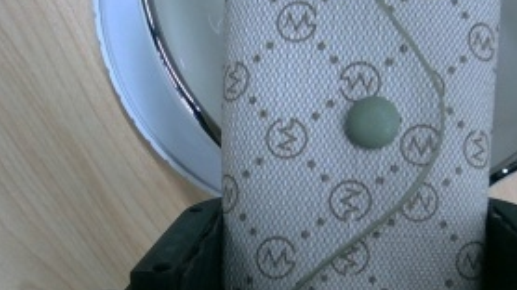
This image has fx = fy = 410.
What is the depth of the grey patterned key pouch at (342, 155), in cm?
8.5
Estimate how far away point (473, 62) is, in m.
0.081
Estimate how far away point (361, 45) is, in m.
0.080
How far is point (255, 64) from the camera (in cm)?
8.0
